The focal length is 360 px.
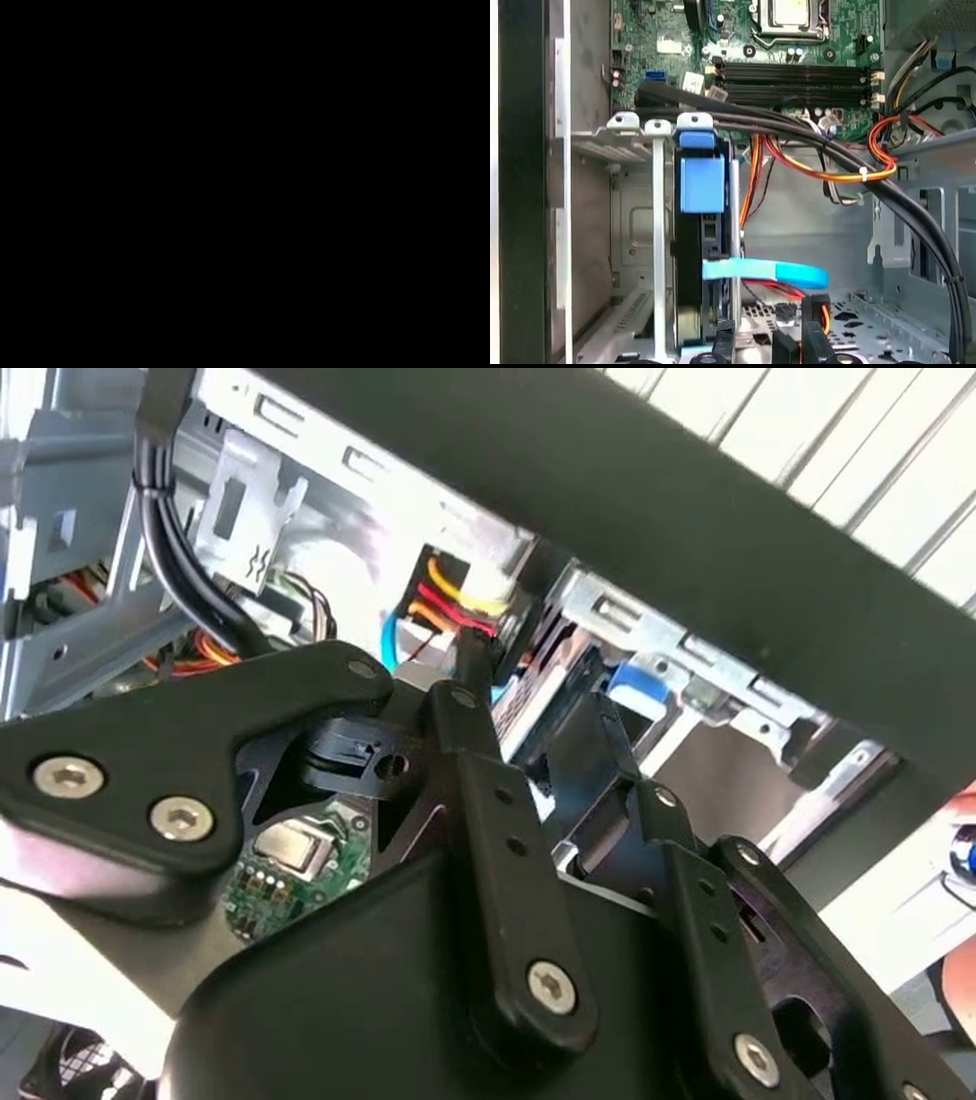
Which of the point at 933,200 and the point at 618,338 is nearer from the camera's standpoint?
the point at 618,338

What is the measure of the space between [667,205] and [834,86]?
0.217 metres

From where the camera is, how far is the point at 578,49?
239 millimetres

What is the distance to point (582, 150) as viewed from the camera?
0.773ft

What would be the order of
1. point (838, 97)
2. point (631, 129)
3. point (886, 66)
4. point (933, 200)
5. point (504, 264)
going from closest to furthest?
point (504, 264) → point (631, 129) → point (933, 200) → point (838, 97) → point (886, 66)

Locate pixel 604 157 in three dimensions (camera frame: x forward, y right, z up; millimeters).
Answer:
(281, -100, 19)

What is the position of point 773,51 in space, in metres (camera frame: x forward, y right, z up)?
(0.324, 0.037, 0.118)

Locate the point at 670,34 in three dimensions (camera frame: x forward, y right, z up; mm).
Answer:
(318, -55, 129)

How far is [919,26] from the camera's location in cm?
29.7

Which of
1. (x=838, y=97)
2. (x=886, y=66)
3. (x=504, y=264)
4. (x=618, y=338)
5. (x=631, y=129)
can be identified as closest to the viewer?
(x=504, y=264)

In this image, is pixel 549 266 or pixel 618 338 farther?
pixel 618 338

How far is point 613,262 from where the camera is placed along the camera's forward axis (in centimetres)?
31.7

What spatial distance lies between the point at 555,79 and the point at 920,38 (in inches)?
12.03

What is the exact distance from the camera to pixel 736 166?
0.184 meters

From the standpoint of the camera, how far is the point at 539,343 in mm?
149

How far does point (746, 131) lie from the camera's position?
9.85 inches

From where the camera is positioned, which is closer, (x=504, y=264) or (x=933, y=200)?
(x=504, y=264)

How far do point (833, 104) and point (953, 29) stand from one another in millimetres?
119

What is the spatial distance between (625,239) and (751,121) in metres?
0.161

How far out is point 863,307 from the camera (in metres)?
0.291

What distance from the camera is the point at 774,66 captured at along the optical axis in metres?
0.316

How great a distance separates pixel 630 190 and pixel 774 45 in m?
0.185

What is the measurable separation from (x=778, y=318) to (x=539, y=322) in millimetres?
179
